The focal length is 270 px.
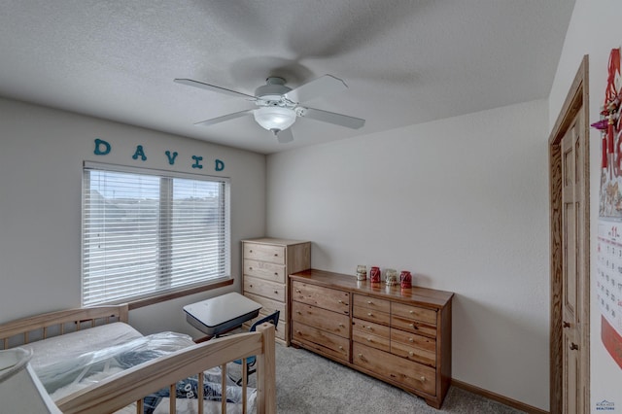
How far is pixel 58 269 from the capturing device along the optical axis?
2.32 m

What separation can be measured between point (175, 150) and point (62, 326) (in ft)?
6.33

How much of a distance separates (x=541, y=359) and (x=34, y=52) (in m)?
3.93

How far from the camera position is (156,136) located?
296 cm

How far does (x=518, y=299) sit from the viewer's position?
220 cm

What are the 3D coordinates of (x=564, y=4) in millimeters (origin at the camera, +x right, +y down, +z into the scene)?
(1074, -860, 1148)

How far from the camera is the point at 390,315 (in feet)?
8.07

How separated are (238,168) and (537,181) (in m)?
3.24

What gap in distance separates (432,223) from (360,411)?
1750mm

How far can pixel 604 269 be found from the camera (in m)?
0.74

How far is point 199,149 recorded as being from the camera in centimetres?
333

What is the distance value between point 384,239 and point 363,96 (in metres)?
1.53

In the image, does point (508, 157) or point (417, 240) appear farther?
point (417, 240)

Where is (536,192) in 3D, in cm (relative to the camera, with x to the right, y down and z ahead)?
(178, -11, 214)

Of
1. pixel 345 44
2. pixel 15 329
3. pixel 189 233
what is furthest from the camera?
pixel 189 233

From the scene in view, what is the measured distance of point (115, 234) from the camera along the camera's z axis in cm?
268

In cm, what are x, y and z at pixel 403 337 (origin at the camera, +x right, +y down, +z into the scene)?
(81, 115, 237)

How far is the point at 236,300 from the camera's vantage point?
2.98m

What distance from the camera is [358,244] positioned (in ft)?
10.3

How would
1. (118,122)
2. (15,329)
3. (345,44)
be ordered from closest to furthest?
1. (345,44)
2. (15,329)
3. (118,122)

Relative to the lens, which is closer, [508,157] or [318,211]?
[508,157]

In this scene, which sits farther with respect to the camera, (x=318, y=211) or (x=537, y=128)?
(x=318, y=211)

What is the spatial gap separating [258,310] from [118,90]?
2.27m
